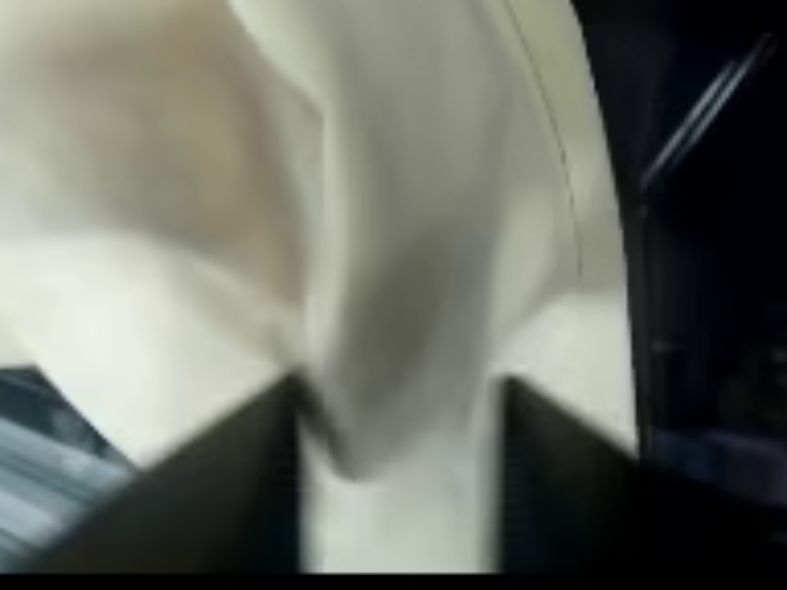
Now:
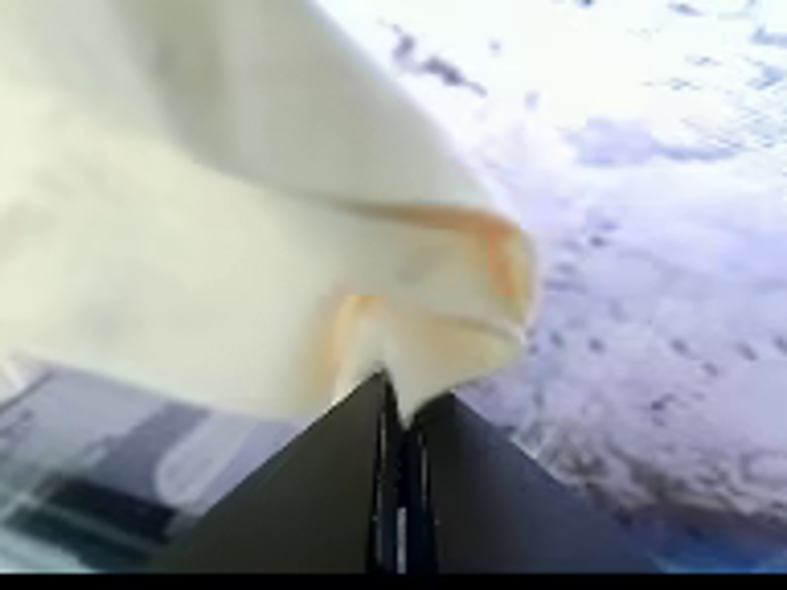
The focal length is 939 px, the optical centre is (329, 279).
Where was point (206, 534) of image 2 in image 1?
on the gripper
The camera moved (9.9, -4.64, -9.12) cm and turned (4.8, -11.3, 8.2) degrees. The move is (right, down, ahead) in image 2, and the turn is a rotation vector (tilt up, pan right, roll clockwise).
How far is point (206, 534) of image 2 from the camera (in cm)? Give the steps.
Match in image 1: it moves with the camera, so can't triangulate
Estimated depth ≈ 11.1 cm
